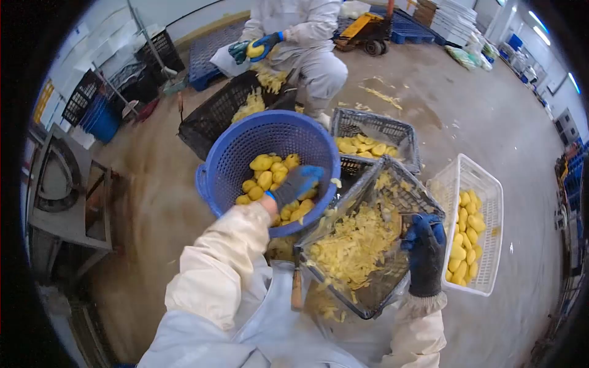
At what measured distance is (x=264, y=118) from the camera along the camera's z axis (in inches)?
26.21

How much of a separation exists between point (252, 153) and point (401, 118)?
1.07 metres

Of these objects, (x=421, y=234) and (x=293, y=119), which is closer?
(x=421, y=234)

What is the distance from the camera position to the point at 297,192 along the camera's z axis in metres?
0.44

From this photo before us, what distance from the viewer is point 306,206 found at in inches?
35.41

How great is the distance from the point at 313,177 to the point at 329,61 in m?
0.59

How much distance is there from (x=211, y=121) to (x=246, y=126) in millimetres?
437

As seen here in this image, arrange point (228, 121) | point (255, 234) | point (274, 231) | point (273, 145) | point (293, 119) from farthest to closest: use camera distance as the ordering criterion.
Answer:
1. point (228, 121)
2. point (273, 145)
3. point (293, 119)
4. point (274, 231)
5. point (255, 234)

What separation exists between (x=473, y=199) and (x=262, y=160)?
119.9cm

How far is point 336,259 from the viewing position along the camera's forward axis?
2.430ft

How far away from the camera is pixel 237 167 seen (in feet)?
2.62

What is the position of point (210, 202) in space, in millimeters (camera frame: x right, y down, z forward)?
(-309, 20, 534)

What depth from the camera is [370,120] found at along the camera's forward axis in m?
0.88

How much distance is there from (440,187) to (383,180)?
388 mm

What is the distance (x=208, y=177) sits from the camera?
576 mm

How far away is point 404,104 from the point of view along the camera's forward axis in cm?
124.1

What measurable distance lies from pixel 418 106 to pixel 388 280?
142.6 cm

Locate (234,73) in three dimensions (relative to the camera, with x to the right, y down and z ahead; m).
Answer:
(-0.410, -0.674, 0.817)

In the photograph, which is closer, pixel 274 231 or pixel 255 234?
pixel 255 234

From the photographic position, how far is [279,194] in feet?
1.32

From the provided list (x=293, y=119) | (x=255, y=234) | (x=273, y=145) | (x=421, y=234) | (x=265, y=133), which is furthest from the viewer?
(x=273, y=145)

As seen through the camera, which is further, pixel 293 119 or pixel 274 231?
pixel 293 119

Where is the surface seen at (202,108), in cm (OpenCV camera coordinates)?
(-56.5, -46.6, 80.5)
